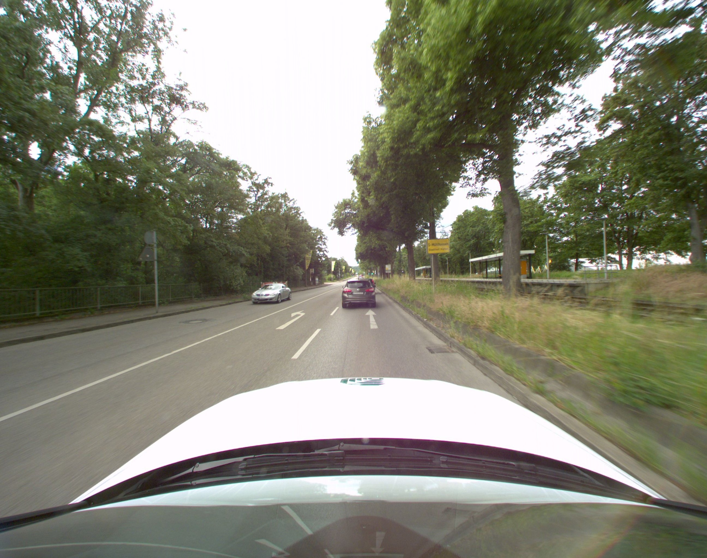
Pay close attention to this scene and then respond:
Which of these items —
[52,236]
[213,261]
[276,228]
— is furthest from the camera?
[276,228]

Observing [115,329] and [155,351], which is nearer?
[155,351]

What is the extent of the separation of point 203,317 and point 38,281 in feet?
19.4

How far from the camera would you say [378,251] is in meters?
40.5

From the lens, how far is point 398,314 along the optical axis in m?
10.7

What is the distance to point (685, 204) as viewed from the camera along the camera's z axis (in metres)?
13.9

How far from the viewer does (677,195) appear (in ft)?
45.7

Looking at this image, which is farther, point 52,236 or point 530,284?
point 530,284

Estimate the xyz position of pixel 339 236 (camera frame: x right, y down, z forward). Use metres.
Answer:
(-1.72, -3.61, 23.59)

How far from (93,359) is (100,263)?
10637 mm

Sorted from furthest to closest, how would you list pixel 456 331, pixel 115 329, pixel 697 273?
pixel 697 273 → pixel 115 329 → pixel 456 331

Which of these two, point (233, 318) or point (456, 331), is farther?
point (233, 318)

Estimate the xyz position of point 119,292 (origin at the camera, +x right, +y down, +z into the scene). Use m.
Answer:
(-13.22, 0.82, 14.62)

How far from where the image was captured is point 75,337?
24.6 ft

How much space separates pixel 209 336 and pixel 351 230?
55.3 feet

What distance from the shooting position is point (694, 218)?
1369 centimetres

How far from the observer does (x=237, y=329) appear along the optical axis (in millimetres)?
8382

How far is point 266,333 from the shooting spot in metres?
7.66

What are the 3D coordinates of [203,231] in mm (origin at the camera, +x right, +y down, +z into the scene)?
(-11162, -3249, 19060)

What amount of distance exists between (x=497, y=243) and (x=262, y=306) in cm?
3905

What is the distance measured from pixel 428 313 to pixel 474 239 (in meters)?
35.0

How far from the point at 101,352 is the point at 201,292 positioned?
46.3 ft

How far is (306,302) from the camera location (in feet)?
56.1
